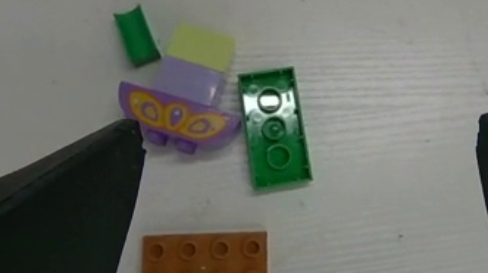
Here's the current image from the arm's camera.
If a gradient fades the image to black at its bottom edge, which of the orange-brown brick at (187, 266) or the green brick at (200, 46) would be dimmed more?
A. the green brick
B. the orange-brown brick
Answer: B
Assuming the lens faces north, is the orange-brown brick at (187, 266) east or west of the small green lego at (278, 159)?
A. west
B. east
Answer: A
The arm sets a ruler down so it separates the small green lego at (278, 159) from the green brick at (200, 46). Which side of the ruler is the small green lego at (278, 159) on in the image, left or right?
A. left
B. right
Answer: B
